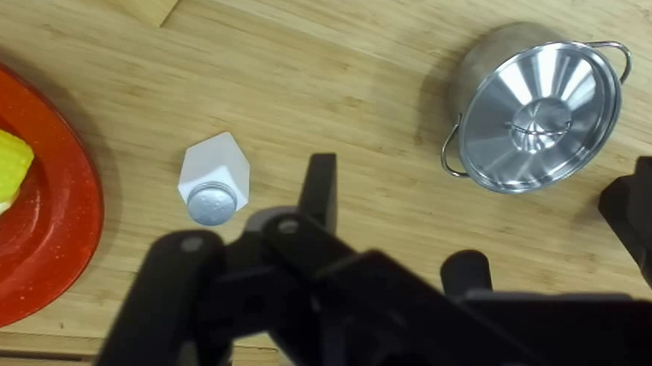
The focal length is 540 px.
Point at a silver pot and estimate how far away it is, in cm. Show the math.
Position in the image: (536, 82)
Opposite edges: (449, 92), (612, 129)
Size in the image = √((612 - 449)² + (129 - 92)²) = 167 px
Actual size ≈ 12.3 cm
Distance from the camera = focal length · actual size / size in the image = 540 · 12.3 / 167 = 39.8 cm
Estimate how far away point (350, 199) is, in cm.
45.7
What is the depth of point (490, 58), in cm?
37.5
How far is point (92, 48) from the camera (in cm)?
35.2
